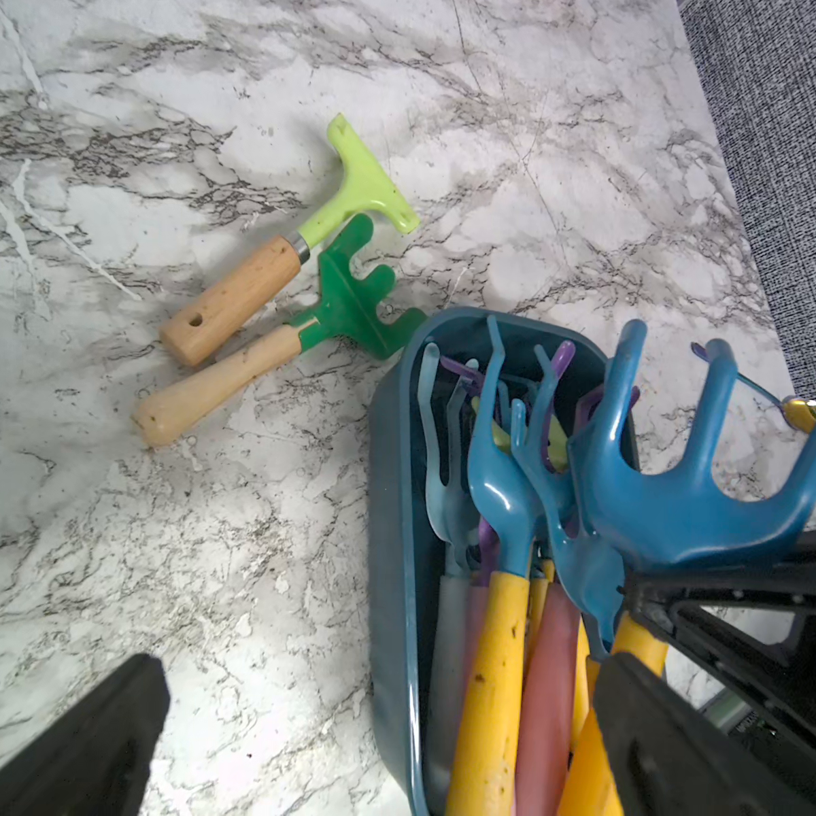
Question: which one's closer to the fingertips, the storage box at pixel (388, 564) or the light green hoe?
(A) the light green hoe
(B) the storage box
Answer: (B)

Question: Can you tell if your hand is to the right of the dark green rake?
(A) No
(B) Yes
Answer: (B)

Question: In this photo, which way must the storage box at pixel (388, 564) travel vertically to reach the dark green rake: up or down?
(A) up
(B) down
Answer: (A)

